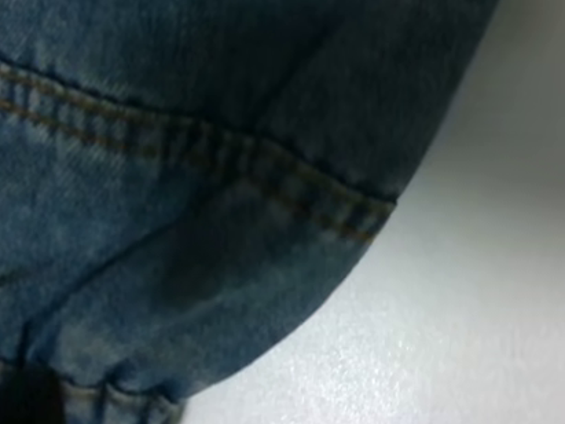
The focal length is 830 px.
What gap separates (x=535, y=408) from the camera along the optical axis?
14.9 centimetres

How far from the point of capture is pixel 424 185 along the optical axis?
0.144 metres

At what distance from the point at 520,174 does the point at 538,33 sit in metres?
0.023

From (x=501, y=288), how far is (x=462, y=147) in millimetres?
26

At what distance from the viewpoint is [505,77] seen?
0.136 meters

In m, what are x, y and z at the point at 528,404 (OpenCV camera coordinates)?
(0.044, 0.034, 0.149)

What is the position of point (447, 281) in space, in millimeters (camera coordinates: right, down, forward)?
(29, 12, 147)

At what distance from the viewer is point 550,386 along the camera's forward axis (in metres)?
0.147

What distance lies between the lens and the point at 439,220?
0.145m

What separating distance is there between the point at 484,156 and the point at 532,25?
0.87 inches

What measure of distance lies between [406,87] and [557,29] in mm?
25

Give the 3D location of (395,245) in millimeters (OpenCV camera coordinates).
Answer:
(20, 6, 148)

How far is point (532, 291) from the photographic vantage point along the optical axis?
0.473 feet

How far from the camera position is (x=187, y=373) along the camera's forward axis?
160 mm

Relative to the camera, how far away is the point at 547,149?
137 millimetres

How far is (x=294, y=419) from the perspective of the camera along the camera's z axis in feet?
0.525

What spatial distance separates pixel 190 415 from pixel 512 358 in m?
0.063

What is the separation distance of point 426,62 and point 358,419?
0.067 m
